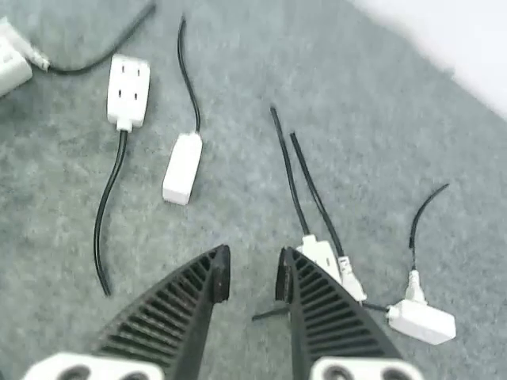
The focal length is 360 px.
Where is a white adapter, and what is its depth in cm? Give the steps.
Pixel: (185, 156)
Opposite edges: (172, 201), (192, 133)
Span in the image = sqrt((192 - 172)^2 + (201 - 133)^2) = 71 px
True span: about 5.8 cm
Distance = focal length * true span / span in the image = 360 * 5.8 / 71 = 29.4 cm
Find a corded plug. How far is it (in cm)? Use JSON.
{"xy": [129, 78], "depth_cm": 28.9}
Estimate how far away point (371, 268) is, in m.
0.342
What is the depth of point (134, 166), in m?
0.290
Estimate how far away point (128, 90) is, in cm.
28.6
